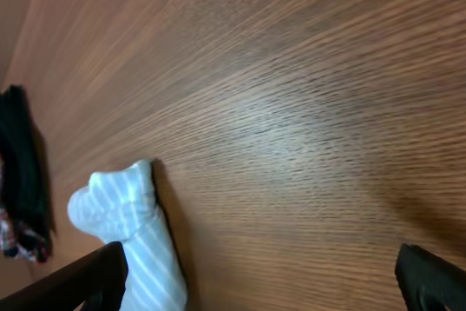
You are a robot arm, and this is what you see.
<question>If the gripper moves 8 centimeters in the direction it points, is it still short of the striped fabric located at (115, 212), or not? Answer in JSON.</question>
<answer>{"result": true}</answer>
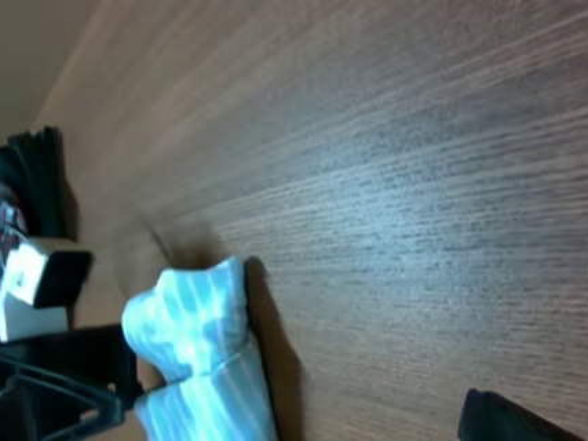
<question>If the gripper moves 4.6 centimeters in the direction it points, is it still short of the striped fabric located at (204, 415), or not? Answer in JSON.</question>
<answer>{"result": true}</answer>
